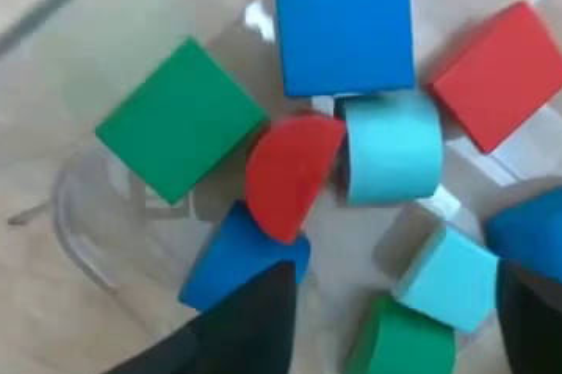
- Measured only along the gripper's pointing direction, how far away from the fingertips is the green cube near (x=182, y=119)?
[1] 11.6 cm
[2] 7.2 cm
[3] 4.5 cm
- 3
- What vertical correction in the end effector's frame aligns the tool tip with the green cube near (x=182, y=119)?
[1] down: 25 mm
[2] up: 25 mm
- 2
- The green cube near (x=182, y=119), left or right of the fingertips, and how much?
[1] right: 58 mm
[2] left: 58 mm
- 2
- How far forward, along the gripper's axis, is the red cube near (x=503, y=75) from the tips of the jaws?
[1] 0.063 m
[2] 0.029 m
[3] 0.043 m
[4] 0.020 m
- 1
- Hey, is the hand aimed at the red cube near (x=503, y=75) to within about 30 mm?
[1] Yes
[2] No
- 2
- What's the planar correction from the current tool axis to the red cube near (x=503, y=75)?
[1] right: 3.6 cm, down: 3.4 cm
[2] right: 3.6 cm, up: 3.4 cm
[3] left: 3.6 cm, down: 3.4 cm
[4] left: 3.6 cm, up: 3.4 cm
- 2
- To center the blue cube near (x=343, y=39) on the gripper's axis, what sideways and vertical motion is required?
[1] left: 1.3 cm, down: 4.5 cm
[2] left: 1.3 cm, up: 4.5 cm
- 2
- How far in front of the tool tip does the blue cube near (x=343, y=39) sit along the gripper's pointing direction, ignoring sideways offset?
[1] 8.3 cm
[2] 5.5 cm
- 2
